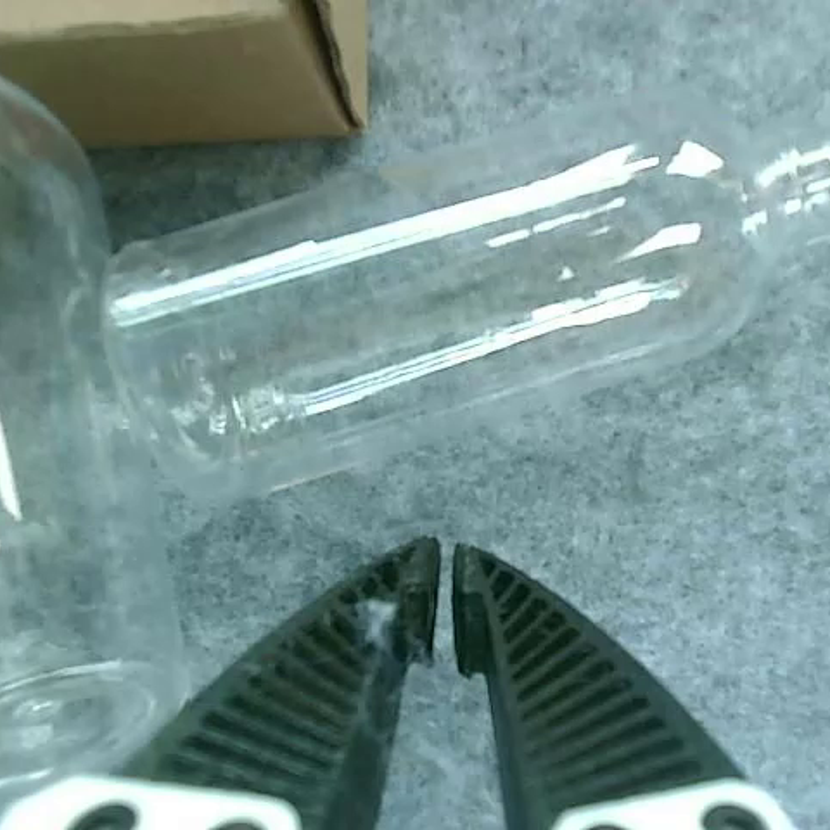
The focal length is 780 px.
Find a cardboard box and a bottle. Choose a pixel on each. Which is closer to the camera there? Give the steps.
Cardboard box: at (130, 70), depth ≈ 11.8 cm
Bottle: at (296, 338), depth ≈ 14.3 cm
Depths: 11.8 < 14.3
Closer: cardboard box
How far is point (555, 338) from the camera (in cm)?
14.1
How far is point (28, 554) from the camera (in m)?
0.14
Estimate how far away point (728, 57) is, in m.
0.15
